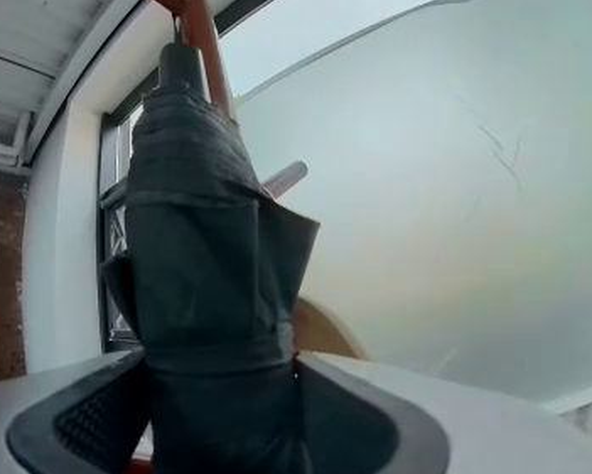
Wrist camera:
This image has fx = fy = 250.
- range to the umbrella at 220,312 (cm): 8.1
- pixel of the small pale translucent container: no small pale translucent container in this image
